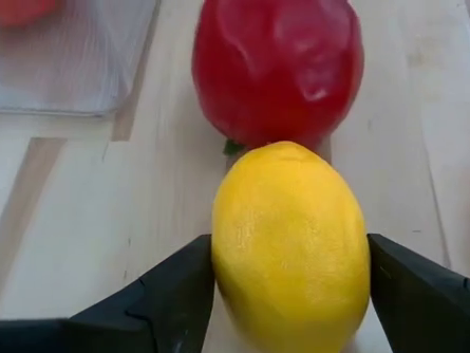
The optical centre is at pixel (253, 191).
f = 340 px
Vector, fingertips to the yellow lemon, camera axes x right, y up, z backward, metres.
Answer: (-0.003, 0.006, 0.023)
